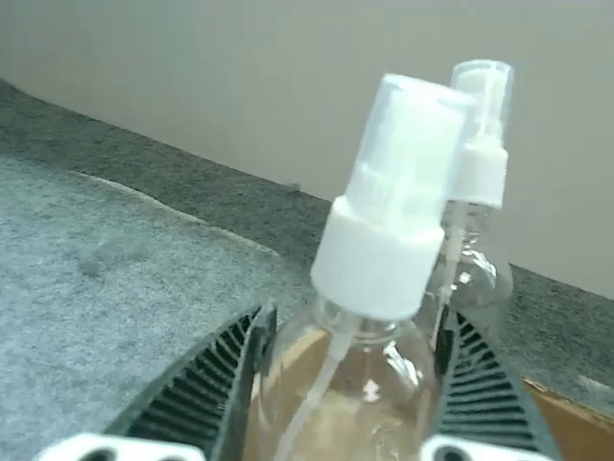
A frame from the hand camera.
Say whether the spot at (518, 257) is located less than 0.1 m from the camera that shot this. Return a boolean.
False

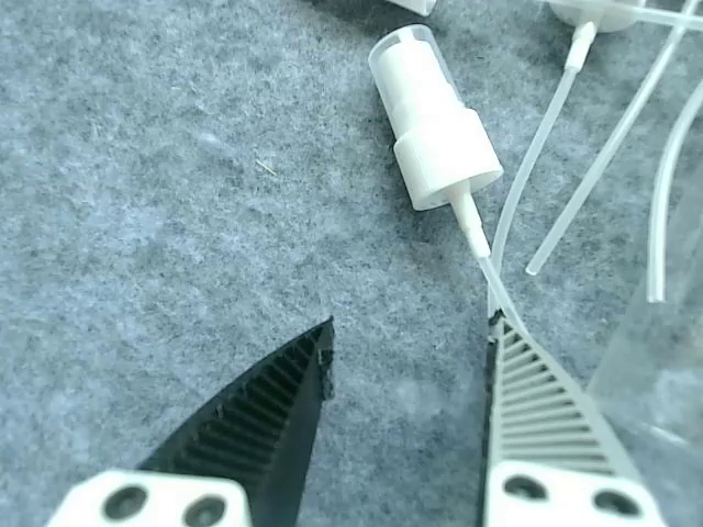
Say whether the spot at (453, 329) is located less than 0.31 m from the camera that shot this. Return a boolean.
True

